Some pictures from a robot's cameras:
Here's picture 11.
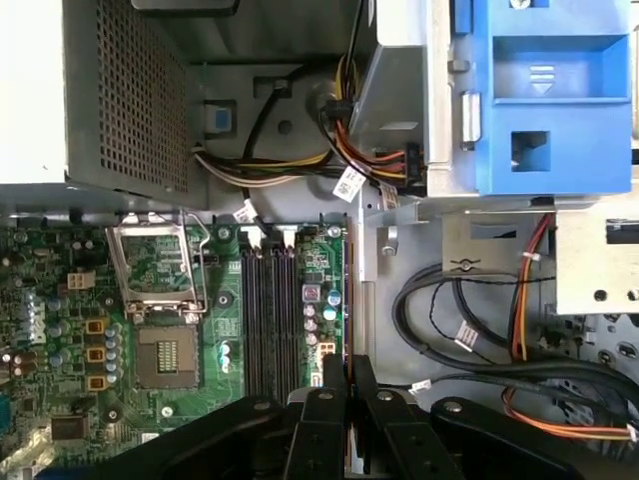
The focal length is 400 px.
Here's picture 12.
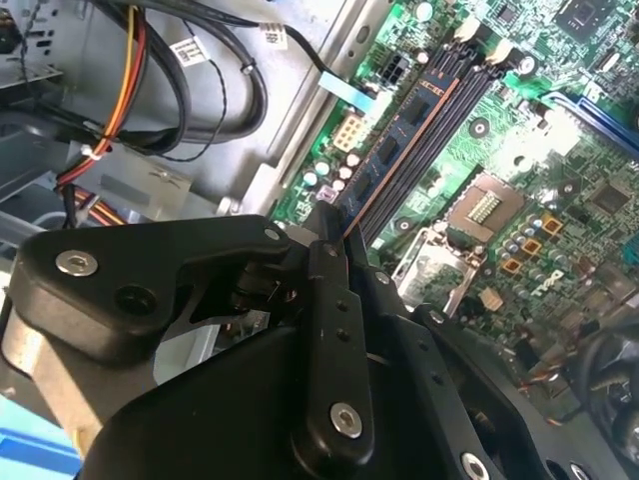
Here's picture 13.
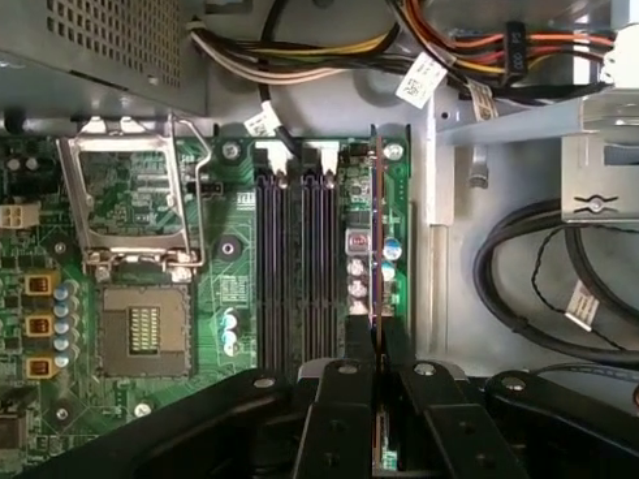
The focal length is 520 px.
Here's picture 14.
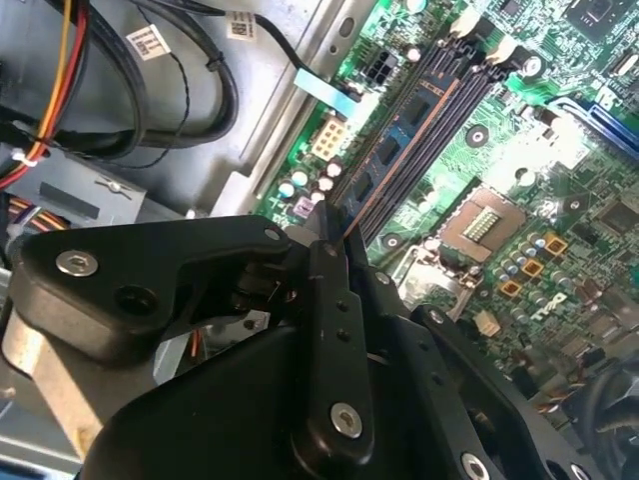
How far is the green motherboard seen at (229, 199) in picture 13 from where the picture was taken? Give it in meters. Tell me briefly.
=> Measured from the camera, the green motherboard seen at (229, 199) in picture 13 is 0.228 meters away.
